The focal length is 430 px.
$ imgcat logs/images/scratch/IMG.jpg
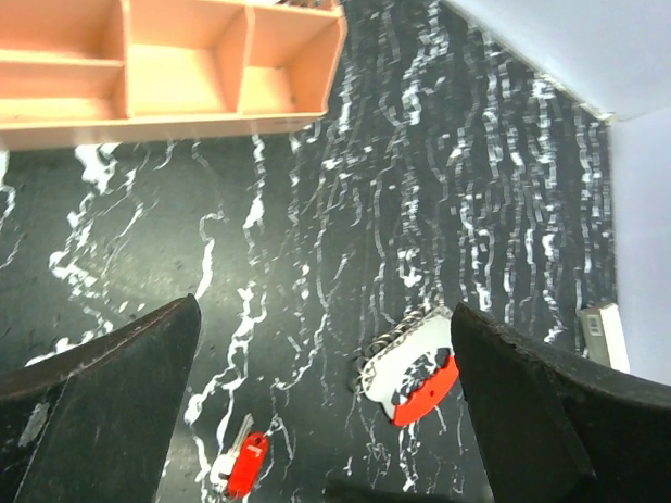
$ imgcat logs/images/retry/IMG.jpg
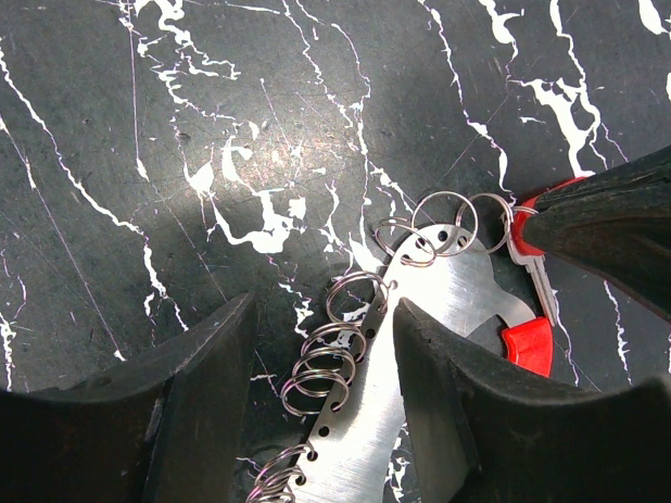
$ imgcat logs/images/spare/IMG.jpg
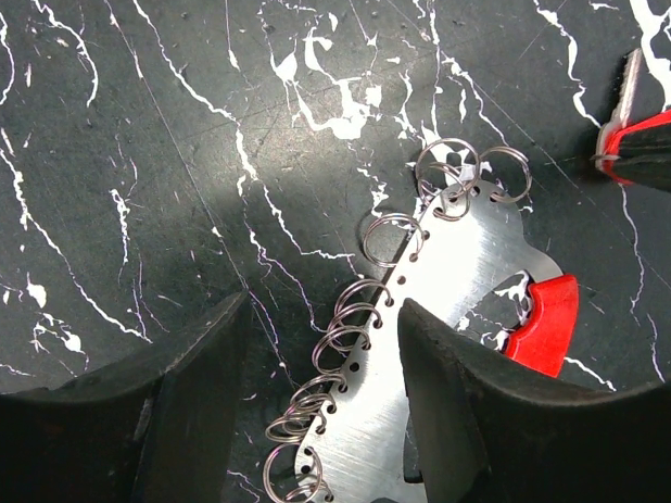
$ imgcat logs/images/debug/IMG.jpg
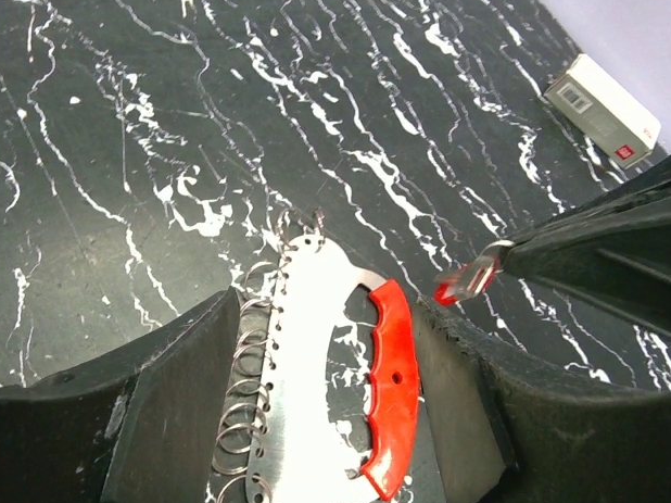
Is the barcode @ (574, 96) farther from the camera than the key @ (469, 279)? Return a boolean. true
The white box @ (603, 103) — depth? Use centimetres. approx. 41.5 centimeters
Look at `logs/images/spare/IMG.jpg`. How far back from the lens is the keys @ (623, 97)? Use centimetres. approx. 17.4 centimeters
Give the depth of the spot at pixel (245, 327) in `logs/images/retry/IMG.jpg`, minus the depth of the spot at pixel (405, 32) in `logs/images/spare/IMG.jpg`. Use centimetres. -3.0 centimeters
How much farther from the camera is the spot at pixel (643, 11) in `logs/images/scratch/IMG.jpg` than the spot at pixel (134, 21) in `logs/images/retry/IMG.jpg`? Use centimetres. 47.4 centimeters
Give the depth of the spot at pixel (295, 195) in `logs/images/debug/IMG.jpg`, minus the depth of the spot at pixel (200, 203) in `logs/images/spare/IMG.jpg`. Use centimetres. 10.6 centimeters
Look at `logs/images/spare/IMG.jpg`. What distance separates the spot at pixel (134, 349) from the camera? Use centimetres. approx. 16.2 centimeters
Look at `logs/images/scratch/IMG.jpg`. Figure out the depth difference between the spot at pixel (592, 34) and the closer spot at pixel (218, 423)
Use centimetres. approx. 32.8 centimeters
